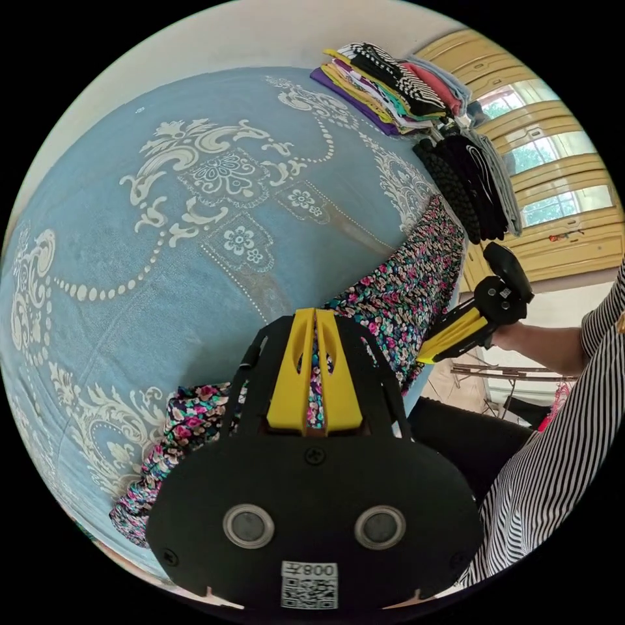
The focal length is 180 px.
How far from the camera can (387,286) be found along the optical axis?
0.26 meters

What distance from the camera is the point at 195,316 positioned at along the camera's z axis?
18.1 centimetres

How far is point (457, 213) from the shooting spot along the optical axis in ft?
1.58

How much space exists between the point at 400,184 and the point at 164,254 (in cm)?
50.4

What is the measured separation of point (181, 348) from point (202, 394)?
0.185 feet

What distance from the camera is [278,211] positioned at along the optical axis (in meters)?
0.23

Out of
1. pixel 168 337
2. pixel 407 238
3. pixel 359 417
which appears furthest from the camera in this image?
pixel 407 238

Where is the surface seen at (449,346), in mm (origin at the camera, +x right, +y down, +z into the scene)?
(191, 40, 215)

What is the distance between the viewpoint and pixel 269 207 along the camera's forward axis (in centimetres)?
22.0

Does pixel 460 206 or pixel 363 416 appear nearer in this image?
pixel 363 416

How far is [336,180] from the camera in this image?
0.27m

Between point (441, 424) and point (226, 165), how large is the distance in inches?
25.59

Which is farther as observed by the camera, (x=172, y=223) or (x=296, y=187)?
(x=296, y=187)

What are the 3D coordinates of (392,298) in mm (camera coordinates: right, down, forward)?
(122, -31, 270)

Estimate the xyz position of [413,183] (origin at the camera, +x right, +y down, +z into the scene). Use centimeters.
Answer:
(27.8, -37.9, 38.2)

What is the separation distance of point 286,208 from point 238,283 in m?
0.13

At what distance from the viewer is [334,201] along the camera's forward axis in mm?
263

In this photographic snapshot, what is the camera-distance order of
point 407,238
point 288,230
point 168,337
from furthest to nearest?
point 407,238, point 288,230, point 168,337

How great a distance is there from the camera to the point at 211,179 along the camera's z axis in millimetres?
186

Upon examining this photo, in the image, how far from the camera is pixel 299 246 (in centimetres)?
23.5

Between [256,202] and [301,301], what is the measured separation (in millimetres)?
151
